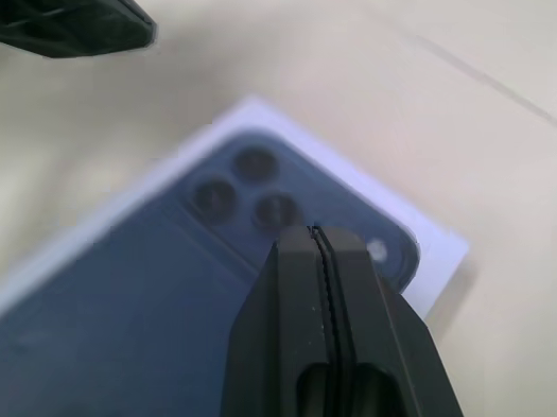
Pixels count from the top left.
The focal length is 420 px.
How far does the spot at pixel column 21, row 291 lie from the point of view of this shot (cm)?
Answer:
Roughly 10.9 cm.
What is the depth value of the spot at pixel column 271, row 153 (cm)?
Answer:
The depth is 13.9 cm.
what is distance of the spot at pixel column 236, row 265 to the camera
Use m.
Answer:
Roughly 0.115 m.
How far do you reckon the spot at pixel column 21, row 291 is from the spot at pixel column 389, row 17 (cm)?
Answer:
About 20.3 cm, straight-line.
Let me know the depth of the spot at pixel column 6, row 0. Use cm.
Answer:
Around 10.3 cm.
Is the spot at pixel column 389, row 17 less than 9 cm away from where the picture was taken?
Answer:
no
